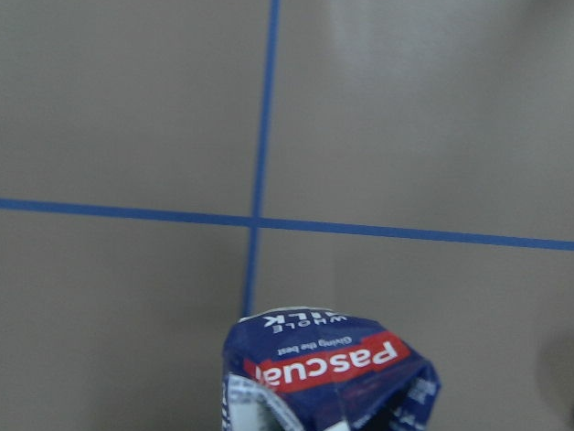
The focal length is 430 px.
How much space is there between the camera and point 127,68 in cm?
42.7

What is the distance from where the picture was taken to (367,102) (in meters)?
0.456

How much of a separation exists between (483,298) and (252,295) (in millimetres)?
237

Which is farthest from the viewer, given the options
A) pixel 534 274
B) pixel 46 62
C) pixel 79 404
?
pixel 534 274

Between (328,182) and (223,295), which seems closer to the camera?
(223,295)

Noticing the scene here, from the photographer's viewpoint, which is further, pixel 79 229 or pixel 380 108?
pixel 380 108

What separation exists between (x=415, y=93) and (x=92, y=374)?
42.6 cm

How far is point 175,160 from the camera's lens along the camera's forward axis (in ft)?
1.374

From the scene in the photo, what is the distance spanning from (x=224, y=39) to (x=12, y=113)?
21.9 centimetres

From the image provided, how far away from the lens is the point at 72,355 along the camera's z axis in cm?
37.9

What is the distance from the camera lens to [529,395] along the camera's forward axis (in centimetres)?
42.9

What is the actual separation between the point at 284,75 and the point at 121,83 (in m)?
0.165

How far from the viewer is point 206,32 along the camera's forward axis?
44.5 cm

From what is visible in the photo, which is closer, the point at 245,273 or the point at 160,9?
the point at 245,273

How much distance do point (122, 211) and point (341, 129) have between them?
23.5cm

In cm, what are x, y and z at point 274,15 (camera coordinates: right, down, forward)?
(-1.3, -21.5, 45.8)

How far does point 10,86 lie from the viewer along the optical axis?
409 millimetres

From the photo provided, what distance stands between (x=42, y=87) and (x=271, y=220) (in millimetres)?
258

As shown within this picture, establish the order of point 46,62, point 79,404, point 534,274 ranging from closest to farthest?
point 79,404 → point 46,62 → point 534,274

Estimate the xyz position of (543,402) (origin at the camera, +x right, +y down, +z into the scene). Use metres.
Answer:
(0.261, 0.190, 0.430)

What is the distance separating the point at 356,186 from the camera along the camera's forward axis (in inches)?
17.27

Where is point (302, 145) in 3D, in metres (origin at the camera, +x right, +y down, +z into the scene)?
(0.017, -0.073, 0.439)

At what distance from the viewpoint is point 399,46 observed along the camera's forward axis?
1.549ft
